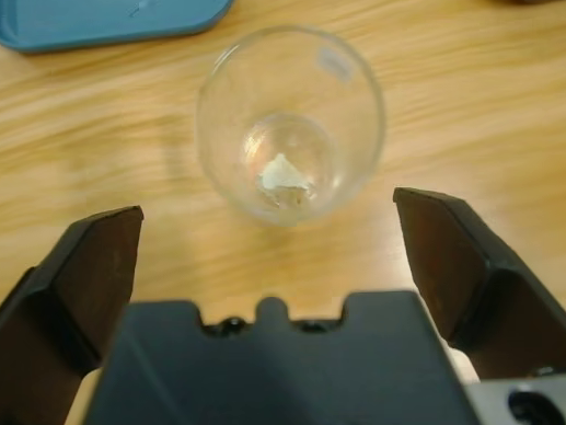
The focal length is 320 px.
Q1. Next, the distance between the surface at (x=406, y=42) and the surface at (x=497, y=356). Reply in plain English.
A1. The distance of the surface at (x=406, y=42) from the surface at (x=497, y=356) is about 19.3 cm.

Q2. Judging from the image, how far is the surface at (x=507, y=137) from the surface at (x=212, y=277)? Reply in plain English.
A2. The actual distance between the surface at (x=507, y=137) and the surface at (x=212, y=277) is close to 19.9 cm.

Q3. Estimate depth: the surface at (x=32, y=202). Reply in plain English.
A3. Seen from the camera, the surface at (x=32, y=202) lies at a depth of 20.6 cm.

Q4. Camera-to-surface at (x=212, y=277) range? Reply in plain English.
A4. The surface at (x=212, y=277) appears at a camera distance of 20.1 cm.

